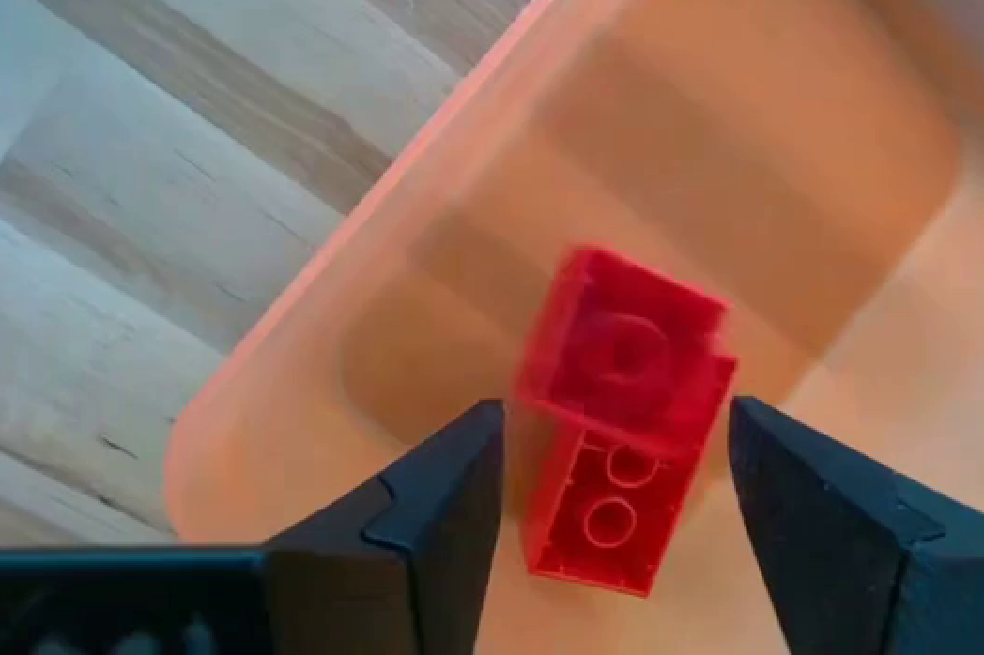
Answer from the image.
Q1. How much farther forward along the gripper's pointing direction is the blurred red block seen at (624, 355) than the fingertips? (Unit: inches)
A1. 0.9 in.

